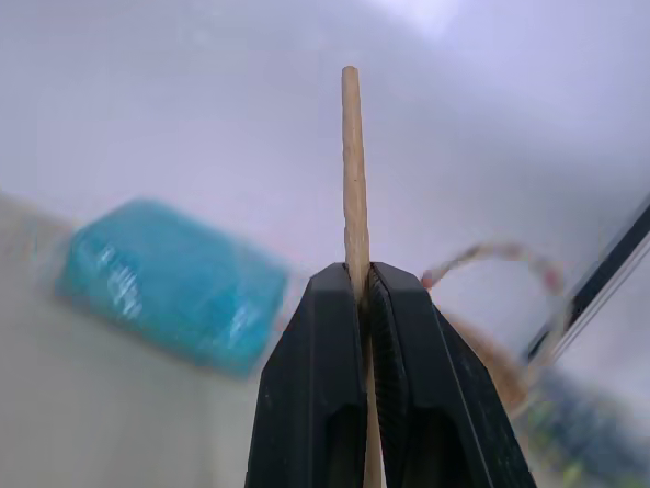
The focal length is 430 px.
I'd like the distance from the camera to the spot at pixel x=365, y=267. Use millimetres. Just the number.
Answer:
94
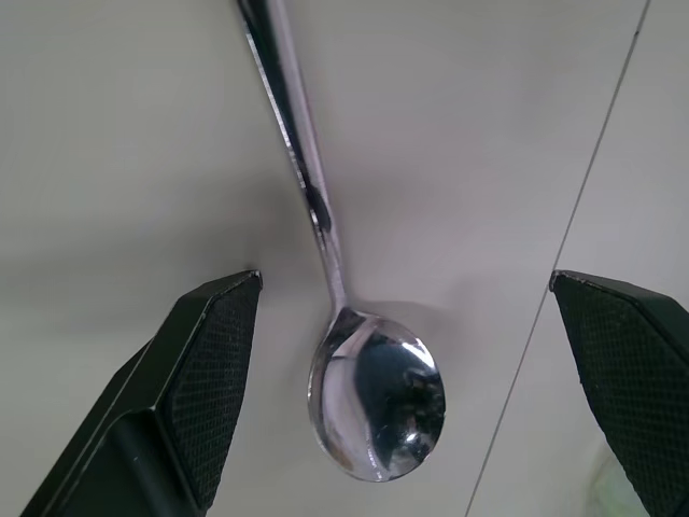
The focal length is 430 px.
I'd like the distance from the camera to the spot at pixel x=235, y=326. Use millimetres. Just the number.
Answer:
83
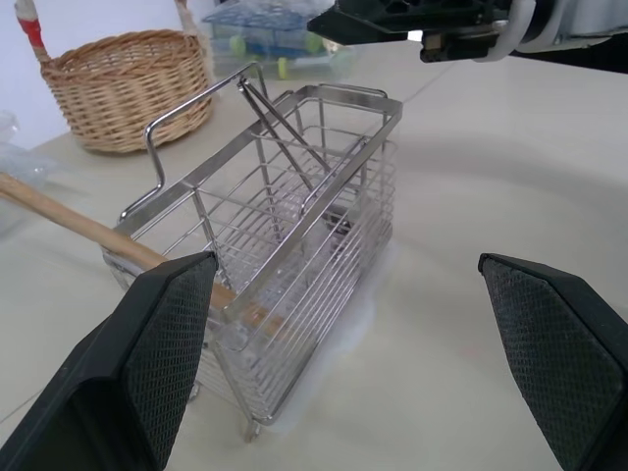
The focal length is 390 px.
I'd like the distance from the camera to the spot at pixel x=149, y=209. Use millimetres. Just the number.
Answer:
201
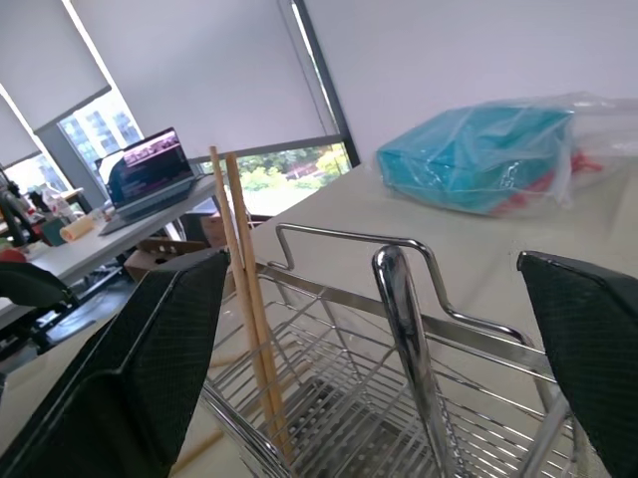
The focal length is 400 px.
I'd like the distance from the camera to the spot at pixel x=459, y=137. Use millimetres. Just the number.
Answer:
510
